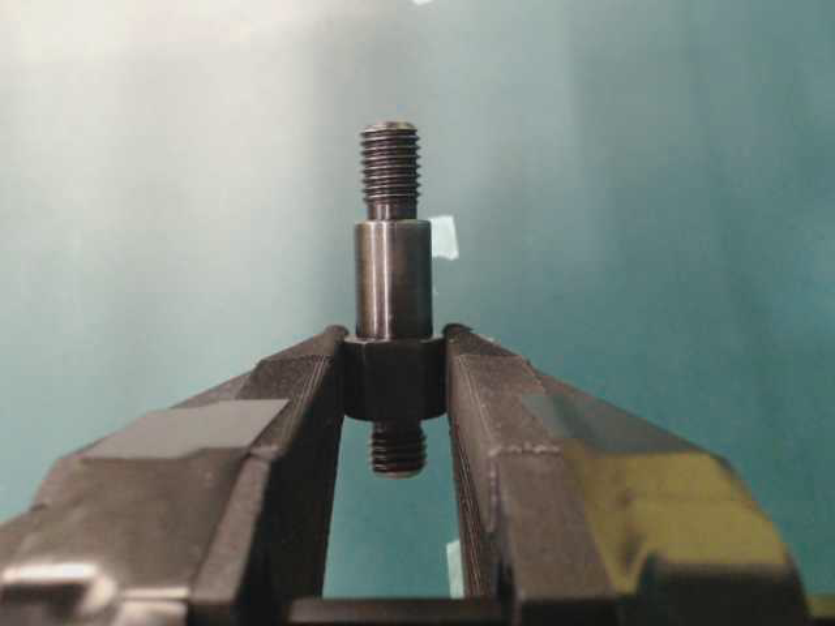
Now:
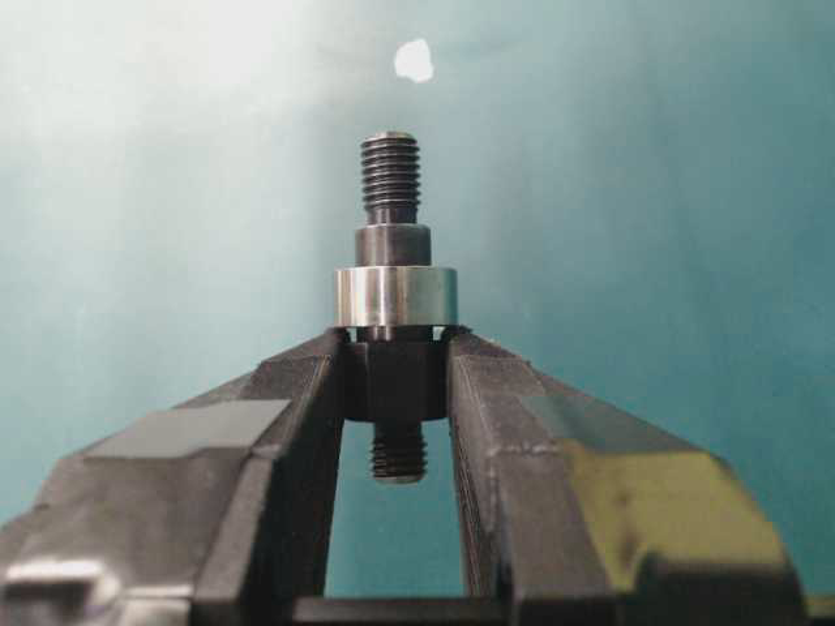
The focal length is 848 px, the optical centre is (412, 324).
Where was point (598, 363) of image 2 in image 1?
[598, 293]
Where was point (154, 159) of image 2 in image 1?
[144, 84]
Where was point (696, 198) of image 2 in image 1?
[700, 126]
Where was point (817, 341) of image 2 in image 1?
[819, 271]
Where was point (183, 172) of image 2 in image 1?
[174, 97]
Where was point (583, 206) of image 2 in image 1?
[585, 134]
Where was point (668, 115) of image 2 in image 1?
[673, 39]
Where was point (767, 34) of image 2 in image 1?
out of view
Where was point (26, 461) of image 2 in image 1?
[21, 390]
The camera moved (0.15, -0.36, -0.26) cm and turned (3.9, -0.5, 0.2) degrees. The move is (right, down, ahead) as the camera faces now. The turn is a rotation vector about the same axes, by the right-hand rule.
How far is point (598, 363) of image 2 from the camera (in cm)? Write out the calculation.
Match in image 1: (598, 293)
Lens distortion: small
Corrected for the turn = (598, 293) rotated by (-3.9, 0.5, -0.2) degrees = (606, 350)
Parallax in y = 350 - 363 = -13 px
Pixels from centre = 350 - 324 = 26 px
Depth = (focal length * move down - pixels from centre * move ahead) / parallax = (848 * (-0.36) - 26 * (-0.26)) / (-13) = (-305.28 - (-6.76)) / (-13) = -298.52 / (-13) = 23.0 cm
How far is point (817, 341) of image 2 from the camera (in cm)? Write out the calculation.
Match in image 1: (819, 271)
Lens distortion: small
Corrected for the turn = (819, 271) rotated by (-3.9, 0.5, -0.2) degrees = (827, 327)
Parallax in y = 327 - 341 = -14 px
Pixels from centre = 327 - 324 = 3 px
Depth = (focal length * move down - pixels from centre * move ahead) / parallax = (848 * (-0.36) - 3 * (-0.26)) / (-14) = (-305.28 - (-0.78)) / (-14) = -304.5 / (-14) = 21.8 cm
